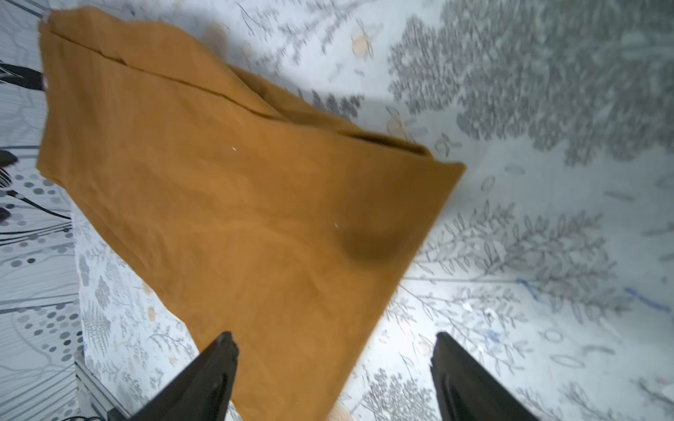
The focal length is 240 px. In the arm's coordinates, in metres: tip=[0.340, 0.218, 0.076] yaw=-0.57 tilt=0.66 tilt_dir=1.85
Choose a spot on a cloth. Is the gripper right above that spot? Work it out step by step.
Cloth: pixel (272, 253)
Where the gripper would land: (380, 297)
Offset right in the picture ≈ -0.080 m
Offset up in the picture ≈ 0.018 m
Picture right, in the arm's axes = (cos(yaw), sin(yaw)) = (cos(-0.57), sin(-0.57)) = (0.842, -0.540)
Picture up, in the arm's axes = (-sin(yaw), cos(yaw)) = (0.540, 0.842)
Move = offset right * picture right + offset up * picture up = -0.080 * (0.842, -0.540) + 0.018 * (0.540, 0.842) = (-0.058, 0.058) m
Target = tip + move = (0.340, 0.218) + (-0.058, 0.058) = (0.282, 0.276) m
Distance to move = sqrt((-0.058)^2 + 0.058^2) = 0.082 m
Lined up (within 0.02 m)? 0.082 >= 0.02, so no
